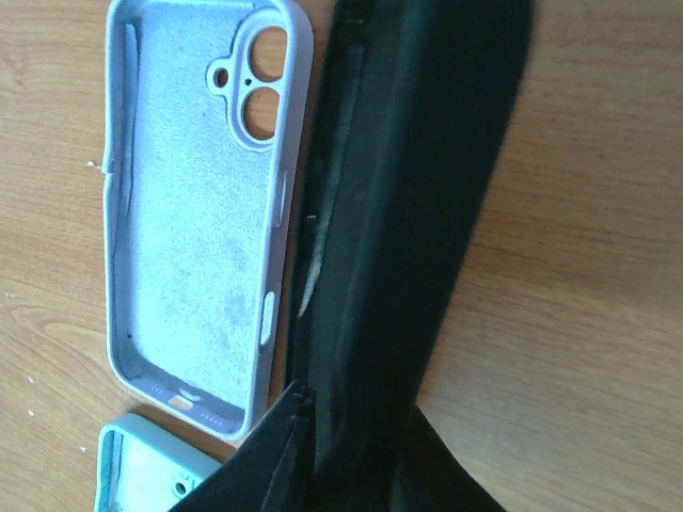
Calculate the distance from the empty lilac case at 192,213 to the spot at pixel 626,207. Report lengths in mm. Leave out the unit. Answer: 132
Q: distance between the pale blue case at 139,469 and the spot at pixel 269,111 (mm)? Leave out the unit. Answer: 178
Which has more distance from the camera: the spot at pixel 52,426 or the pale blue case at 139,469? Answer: spot at pixel 52,426
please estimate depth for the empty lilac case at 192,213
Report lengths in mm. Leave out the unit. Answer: 149
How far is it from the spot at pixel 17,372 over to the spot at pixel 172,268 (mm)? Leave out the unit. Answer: 151
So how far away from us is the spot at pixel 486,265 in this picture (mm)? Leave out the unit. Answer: 117
